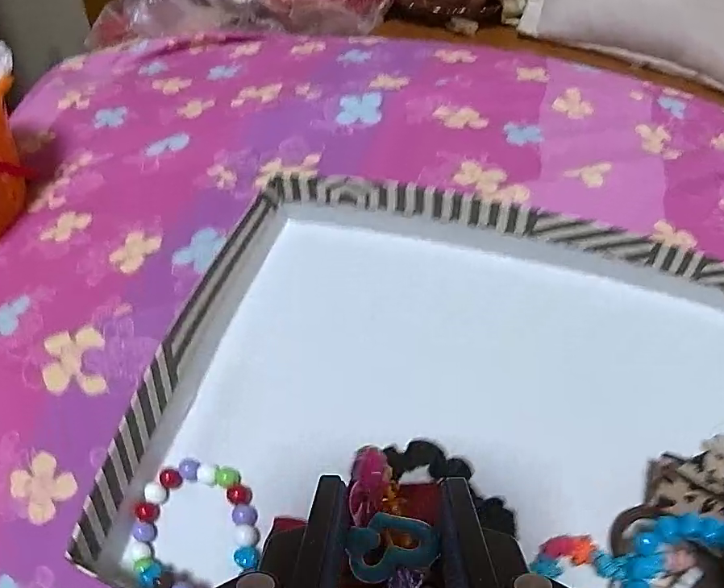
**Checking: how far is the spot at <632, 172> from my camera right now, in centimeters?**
Approx. 32.0 cm

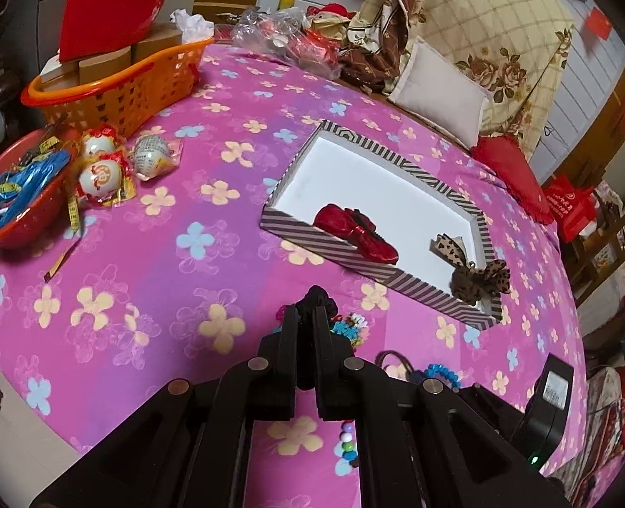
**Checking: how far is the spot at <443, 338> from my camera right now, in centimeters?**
Approx. 26.3 cm

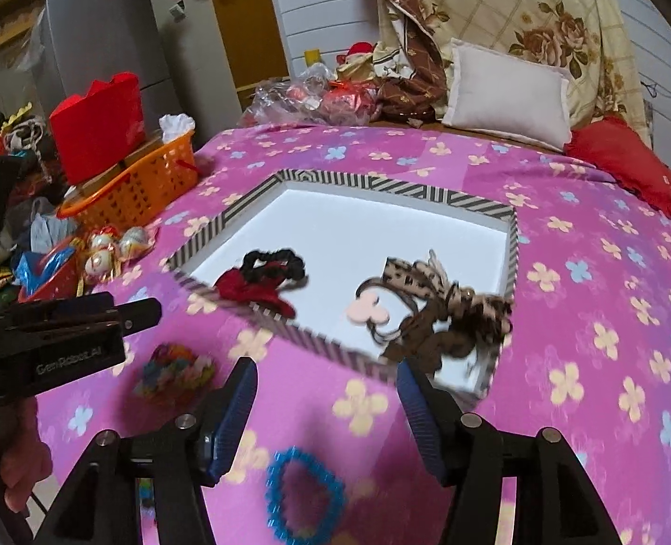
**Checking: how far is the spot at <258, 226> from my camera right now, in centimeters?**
Approx. 36.7 cm

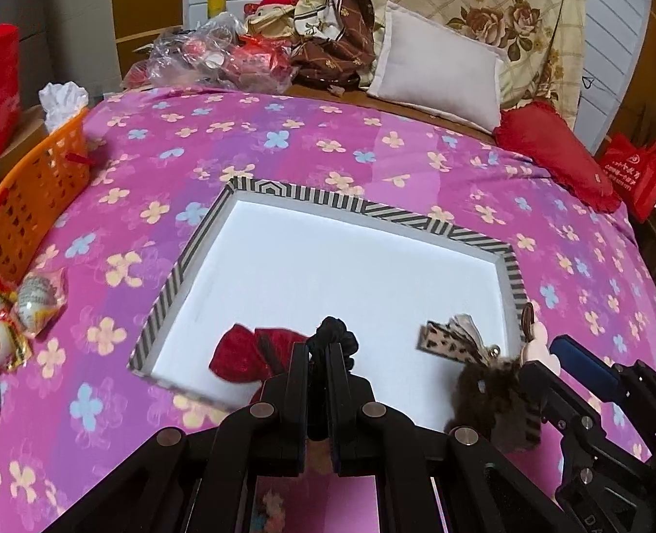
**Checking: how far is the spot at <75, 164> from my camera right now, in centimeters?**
Approx. 28.6 cm

